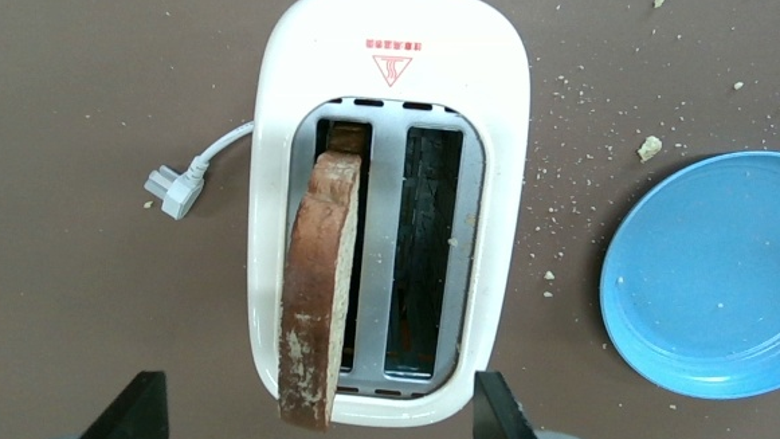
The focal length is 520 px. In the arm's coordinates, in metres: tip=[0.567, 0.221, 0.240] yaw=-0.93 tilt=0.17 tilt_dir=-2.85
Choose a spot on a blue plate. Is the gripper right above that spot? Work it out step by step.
Blue plate: at (692, 263)
Going straight down, the gripper lands at: (329, 346)
Gap right in the image ≈ 0.260 m
Gap up in the image ≈ -0.063 m (measured in the arm's xy plane; from this camera angle, the point appears above the landing spot)
Image right, in the arm's axes = (cos(yaw), sin(yaw)) = (cos(-0.93), sin(-0.93)) = (0.598, -0.802)
Image up, in the arm's axes = (-sin(yaw), cos(yaw)) = (0.802, 0.598)
Move = gap right · image right + gap up · image up = 0.260 · (0.598, -0.802) + (-0.063) · (0.802, 0.598) = (0.105, -0.246) m
Goal = tip + move = (0.567, 0.221) + (0.105, -0.246) = (0.672, -0.025) m
Distance to move = √(0.105² + (-0.246)²) = 0.267 m
Lined up (within 0.02 m)? 0.267 ≥ 0.02, so no
